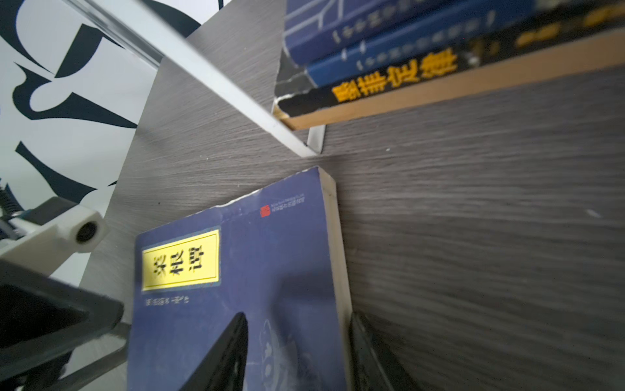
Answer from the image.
Drag the dark blue book at column 459, row 22 horizontally toward the nearest side edge of the frame. Which of its sides is at the back, right or left?
left

If a fog effect that thickens with distance were added to this image, which of the dark blue book at column 459, row 22 or the shelved navy book at column 252, row 255 would look more washed out?
the shelved navy book

To check whether a tray fits between them, you run a ruler from the shelved navy book at column 252, row 255 toward the dark blue book at column 459, row 22. Which way in the picture does it point, left or right?
right

If pixels are streamed from the bottom row upward, does the dark blue book at column 459, row 22 arrive after the shelved navy book at column 252, row 255?
yes

If this picture were rotated 90 degrees clockwise, which of the dark blue book at column 459, row 22 or the shelved navy book at column 252, row 255 would be further left?
the shelved navy book

If the camera's near clipping plane were pushed steadily outward, which of the shelved navy book at column 252, row 255 or the dark blue book at column 459, row 22 would get clipped first?
the dark blue book

